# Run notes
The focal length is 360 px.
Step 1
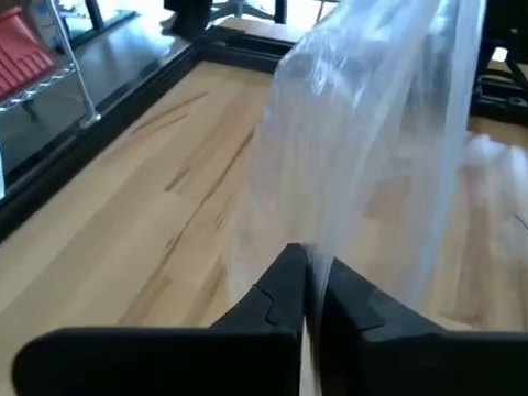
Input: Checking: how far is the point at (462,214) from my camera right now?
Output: roughly 13.5 inches
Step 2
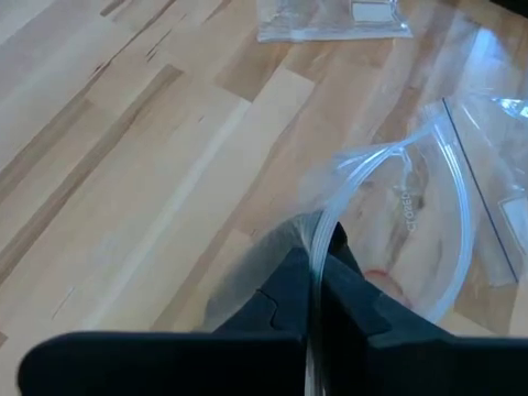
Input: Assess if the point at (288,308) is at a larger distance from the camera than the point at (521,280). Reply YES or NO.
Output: NO
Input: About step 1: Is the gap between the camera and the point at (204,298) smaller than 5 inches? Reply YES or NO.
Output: NO
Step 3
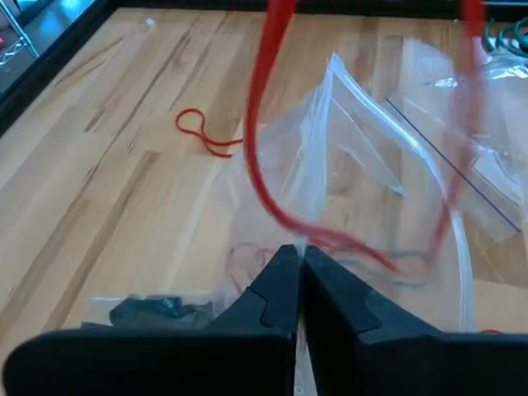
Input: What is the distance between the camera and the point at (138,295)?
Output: roughly 11.0 inches
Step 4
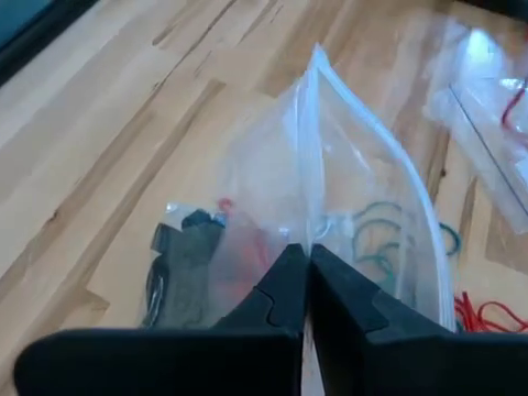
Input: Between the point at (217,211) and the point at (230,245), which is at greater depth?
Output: the point at (217,211)
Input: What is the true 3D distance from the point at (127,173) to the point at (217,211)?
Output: roughly 3.6 inches
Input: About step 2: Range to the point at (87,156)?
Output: roughly 11.1 inches
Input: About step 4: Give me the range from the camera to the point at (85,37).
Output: roughly 15.8 inches
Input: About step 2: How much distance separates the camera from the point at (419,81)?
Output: roughly 13.9 inches
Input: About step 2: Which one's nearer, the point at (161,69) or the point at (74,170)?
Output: the point at (74,170)
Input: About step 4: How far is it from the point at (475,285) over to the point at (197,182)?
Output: roughly 9.9 inches
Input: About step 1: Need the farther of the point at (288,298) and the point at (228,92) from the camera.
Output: the point at (228,92)
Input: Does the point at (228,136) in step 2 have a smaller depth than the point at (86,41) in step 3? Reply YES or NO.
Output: YES
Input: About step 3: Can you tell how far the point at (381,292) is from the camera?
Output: roughly 10.3 inches
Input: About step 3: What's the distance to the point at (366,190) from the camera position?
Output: roughly 12.4 inches
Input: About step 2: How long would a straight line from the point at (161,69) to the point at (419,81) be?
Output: roughly 9.8 inches
